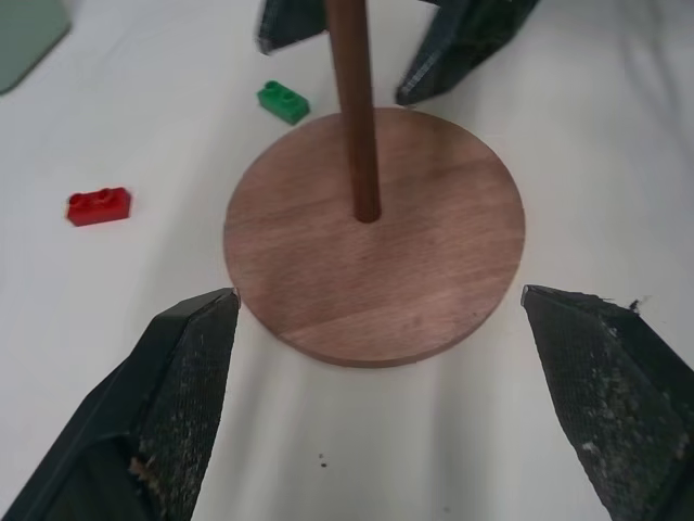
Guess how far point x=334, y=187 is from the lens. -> The depth is 21.4cm.
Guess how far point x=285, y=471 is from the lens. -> The depth is 16.5cm.
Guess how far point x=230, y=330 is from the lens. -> The depth is 10.0cm.
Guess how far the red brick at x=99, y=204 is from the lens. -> The depth is 23.1cm.
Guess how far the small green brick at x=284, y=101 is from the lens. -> The depth is 25.0cm.
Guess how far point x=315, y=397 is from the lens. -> The depth is 17.7cm.
